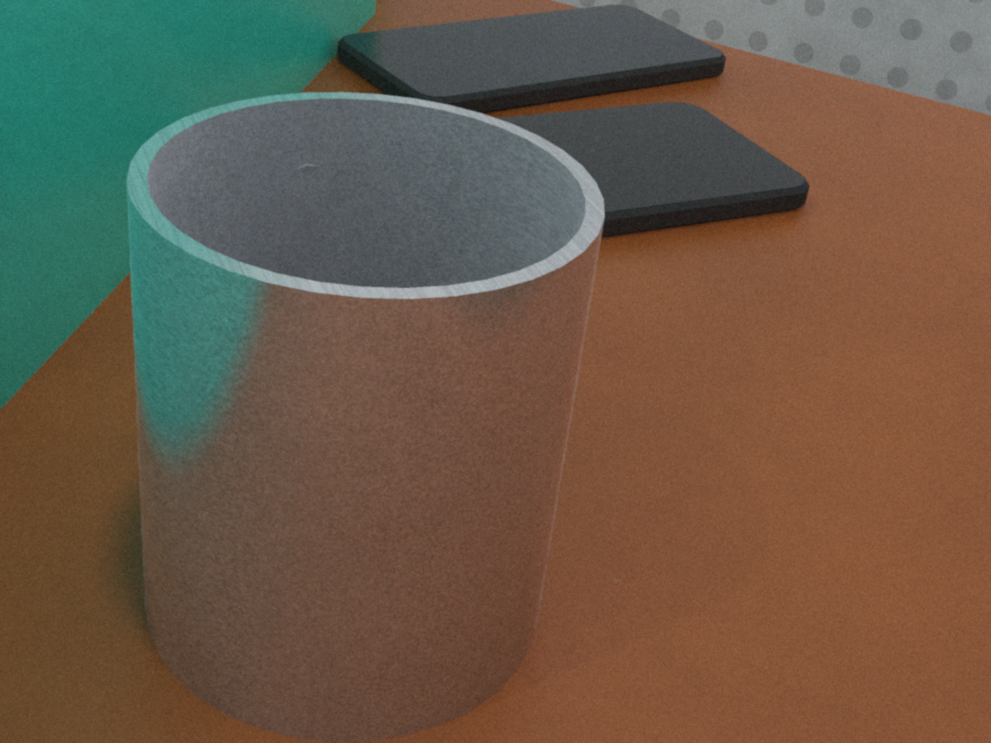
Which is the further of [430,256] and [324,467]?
[430,256]

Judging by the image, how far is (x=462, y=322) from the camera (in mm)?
190

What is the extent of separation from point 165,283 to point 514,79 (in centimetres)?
30.8

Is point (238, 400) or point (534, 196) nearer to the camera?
point (238, 400)

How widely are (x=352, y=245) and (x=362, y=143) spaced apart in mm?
21

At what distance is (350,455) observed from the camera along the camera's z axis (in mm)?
198

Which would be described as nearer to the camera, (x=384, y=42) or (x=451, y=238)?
(x=451, y=238)

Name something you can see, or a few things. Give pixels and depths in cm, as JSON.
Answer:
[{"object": "phone", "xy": [529, 58], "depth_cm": 50.6}]

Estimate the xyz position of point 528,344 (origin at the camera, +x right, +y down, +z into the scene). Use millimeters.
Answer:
(5, -4, 200)

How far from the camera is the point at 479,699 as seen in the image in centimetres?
24.0

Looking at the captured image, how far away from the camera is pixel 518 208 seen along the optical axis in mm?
244

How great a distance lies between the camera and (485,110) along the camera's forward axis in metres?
0.475

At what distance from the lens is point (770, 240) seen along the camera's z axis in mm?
415

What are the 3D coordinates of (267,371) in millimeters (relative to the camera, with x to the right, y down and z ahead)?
(-32, 0, 192)

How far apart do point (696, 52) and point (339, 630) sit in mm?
372

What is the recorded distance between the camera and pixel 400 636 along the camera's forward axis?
22.0 centimetres

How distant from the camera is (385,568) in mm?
211

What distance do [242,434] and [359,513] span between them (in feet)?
0.070
